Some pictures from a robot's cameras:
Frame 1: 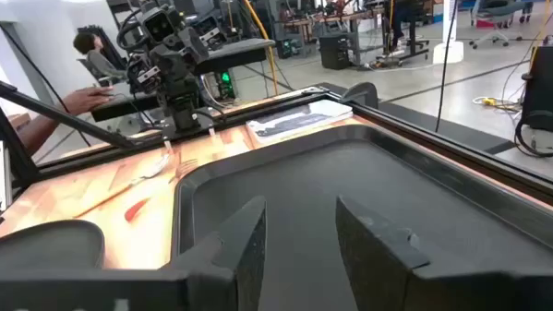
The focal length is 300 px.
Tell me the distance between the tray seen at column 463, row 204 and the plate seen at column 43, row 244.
54.8 centimetres.
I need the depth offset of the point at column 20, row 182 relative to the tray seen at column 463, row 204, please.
30.5 centimetres.
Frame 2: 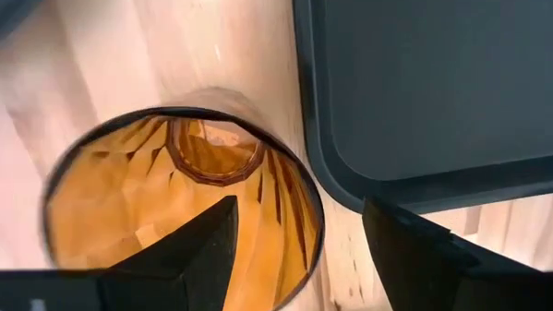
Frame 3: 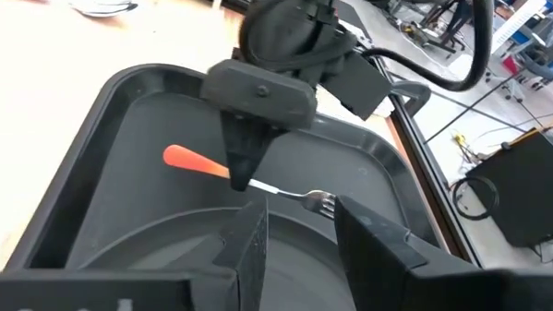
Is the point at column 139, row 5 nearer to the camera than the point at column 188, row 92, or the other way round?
The point at column 188, row 92.
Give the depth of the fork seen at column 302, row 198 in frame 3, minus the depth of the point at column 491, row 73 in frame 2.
9.9 centimetres.
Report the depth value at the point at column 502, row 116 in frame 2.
21.2 centimetres.
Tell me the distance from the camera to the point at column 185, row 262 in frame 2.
6.1 centimetres.
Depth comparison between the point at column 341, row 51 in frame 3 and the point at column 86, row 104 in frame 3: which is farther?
The point at column 86, row 104 in frame 3.
